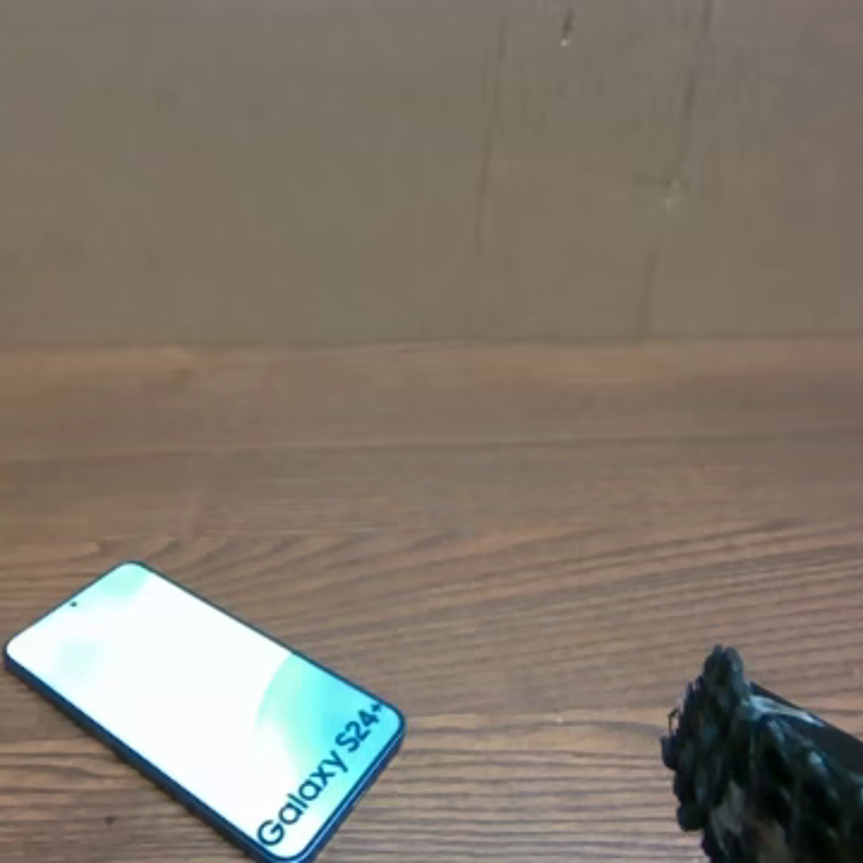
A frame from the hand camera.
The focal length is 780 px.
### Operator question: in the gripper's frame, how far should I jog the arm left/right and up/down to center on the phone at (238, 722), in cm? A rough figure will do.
3 centimeters to the left, then 15 centimeters down

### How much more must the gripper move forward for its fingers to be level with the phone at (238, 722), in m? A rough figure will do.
~0.14 meters

